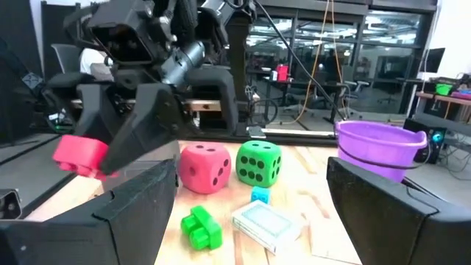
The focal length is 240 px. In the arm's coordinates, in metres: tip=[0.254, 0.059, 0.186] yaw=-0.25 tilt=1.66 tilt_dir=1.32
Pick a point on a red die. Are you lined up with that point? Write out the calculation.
Red die: pixel (204, 158)
Spot straight below the gripper: below the image
Error right in the image ≈ -0.063 m
Error up in the image ≈ 0.317 m
Image right, in the arm's axes = (cos(yaw), sin(yaw)) = (cos(-0.25), sin(-0.25)) = (0.969, -0.247)
Image up, in the arm's axes = (-sin(yaw), cos(yaw)) = (0.247, 0.969)
Move = error right * image right + error up * image up = -0.063 * (0.969, -0.247) + 0.317 * (0.247, 0.969) = (0.017, 0.323) m
Goal = tip + move = (0.254, 0.059) + (0.017, 0.323) = (0.271, 0.382) m
Distance to move = sqrt(0.017^2 + 0.323^2) = 0.323 m
Lined up (within 0.02 m)? 0.323 >= 0.02, so no
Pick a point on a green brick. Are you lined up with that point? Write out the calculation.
Green brick: pixel (202, 229)
Spot straight below the gripper: below the image
Error right in the image ≈ -0.052 m
Error up in the image ≈ 0.183 m
Image right, in the arm's axes = (cos(yaw), sin(yaw)) = (cos(-0.25), sin(-0.25)) = (0.969, -0.247)
Image up, in the arm's axes = (-sin(yaw), cos(yaw)) = (0.247, 0.969)
Move = error right * image right + error up * image up = -0.052 * (0.969, -0.247) + 0.183 * (0.247, 0.969) = (-0.005, 0.190) m
Goal = tip + move = (0.254, 0.059) + (-0.005, 0.190) = (0.249, 0.249) m
Distance to move = sqrt((-0.005)^2 + 0.190^2) = 0.190 m
Lined up (within 0.02 m)? 0.190 >= 0.02, so no
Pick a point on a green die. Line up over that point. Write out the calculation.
Green die: pixel (259, 154)
Spot straight below the gripper: below the image
Error right in the image ≈ 0.042 m
Error up in the image ≈ 0.357 m
Image right, in the arm's axes = (cos(yaw), sin(yaw)) = (cos(-0.25), sin(-0.25)) = (0.969, -0.247)
Image up, in the arm's axes = (-sin(yaw), cos(yaw)) = (0.247, 0.969)
Move = error right * image right + error up * image up = 0.042 * (0.969, -0.247) + 0.357 * (0.247, 0.969) = (0.129, 0.336) m
Goal = tip + move = (0.254, 0.059) + (0.129, 0.336) = (0.383, 0.395) m
Distance to move = sqrt(0.129^2 + 0.336^2) = 0.360 m
Already lined up (within 0.02 m)? 0.360 >= 0.02, so no
